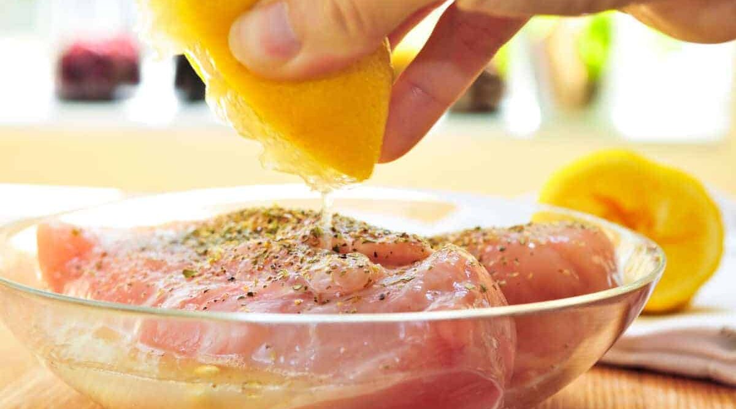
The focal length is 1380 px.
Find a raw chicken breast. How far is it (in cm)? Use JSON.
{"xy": [543, 280], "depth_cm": 55.6}
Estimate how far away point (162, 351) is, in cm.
46.3
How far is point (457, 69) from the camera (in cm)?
61.5
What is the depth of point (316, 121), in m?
0.51
